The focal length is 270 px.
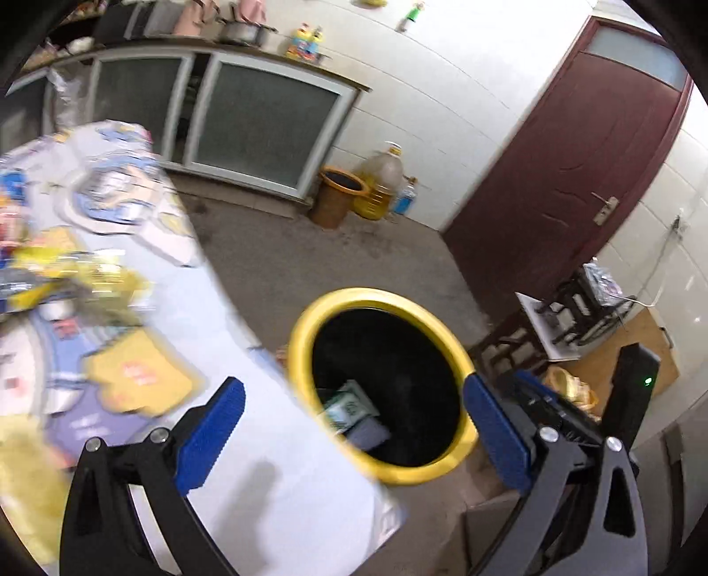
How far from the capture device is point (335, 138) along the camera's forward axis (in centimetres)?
100.9

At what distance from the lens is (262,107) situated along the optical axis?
85.7 centimetres

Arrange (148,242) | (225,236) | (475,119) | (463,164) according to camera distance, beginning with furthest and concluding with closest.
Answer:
1. (463,164)
2. (475,119)
3. (225,236)
4. (148,242)

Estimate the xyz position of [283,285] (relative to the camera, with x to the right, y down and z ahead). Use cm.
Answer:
(-26.7, -6.1, 100.7)

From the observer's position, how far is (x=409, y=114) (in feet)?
4.60

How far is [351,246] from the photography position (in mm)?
1392

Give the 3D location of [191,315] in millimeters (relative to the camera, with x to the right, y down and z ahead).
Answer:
(-132, 11, 193)

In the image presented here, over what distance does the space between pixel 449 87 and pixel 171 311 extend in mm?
1894

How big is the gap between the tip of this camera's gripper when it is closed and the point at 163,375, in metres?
0.13

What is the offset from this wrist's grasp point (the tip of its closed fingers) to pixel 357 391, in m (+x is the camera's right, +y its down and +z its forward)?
(0.007, 0.138, 0.376)

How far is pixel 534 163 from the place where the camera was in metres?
1.29

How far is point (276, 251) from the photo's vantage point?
3.636ft

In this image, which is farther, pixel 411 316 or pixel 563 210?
pixel 563 210

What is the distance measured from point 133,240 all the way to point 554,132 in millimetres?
2035

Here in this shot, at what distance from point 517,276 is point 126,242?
5.497 ft

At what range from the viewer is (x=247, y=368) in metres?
0.19

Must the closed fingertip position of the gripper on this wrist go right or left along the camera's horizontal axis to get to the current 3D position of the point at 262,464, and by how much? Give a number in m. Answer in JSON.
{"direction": "left", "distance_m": 0.059}

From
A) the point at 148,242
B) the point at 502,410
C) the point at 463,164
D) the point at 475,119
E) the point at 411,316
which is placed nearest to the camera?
the point at 502,410

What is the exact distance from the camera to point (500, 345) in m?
1.33

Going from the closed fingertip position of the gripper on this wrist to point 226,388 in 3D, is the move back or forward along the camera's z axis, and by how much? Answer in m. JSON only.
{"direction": "back", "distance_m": 0.036}

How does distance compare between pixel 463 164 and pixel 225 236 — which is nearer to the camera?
pixel 225 236

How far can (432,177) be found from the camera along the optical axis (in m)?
1.76

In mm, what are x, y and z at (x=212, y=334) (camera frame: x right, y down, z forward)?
(-112, 26, 194)

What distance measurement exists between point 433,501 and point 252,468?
2.747ft

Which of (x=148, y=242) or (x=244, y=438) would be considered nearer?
(x=244, y=438)

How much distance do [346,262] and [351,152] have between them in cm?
83.7

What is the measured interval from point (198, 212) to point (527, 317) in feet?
4.68
